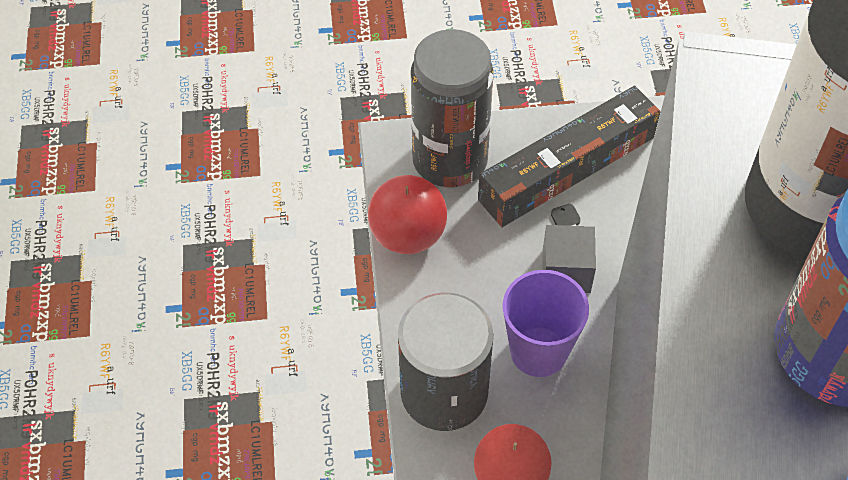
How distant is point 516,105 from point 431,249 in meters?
1.210

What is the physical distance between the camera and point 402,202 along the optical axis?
43.00 inches

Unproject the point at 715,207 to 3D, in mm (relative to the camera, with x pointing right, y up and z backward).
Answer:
(180, 20, -778)

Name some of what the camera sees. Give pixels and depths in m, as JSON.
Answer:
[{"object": "can", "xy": [445, 360], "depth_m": 0.959}, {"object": "block", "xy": [571, 253], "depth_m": 1.089}]

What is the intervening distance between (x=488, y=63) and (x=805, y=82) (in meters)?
0.436

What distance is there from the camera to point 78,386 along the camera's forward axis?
201.2 cm

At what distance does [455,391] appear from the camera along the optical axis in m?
0.980

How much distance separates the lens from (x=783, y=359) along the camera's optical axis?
70.8cm

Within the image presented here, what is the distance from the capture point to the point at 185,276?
2121mm

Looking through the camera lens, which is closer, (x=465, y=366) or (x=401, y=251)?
(x=465, y=366)

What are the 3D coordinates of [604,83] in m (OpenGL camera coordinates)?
(0.336, 0.291, -2.341)

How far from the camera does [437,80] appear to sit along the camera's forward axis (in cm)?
105.6

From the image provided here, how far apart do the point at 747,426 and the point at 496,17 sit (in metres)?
1.811

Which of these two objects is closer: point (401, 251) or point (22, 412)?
point (401, 251)

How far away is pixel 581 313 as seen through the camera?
3.385 feet

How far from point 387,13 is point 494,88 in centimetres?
27.5

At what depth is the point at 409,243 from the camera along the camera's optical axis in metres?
1.099

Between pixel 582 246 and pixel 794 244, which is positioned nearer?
pixel 794 244
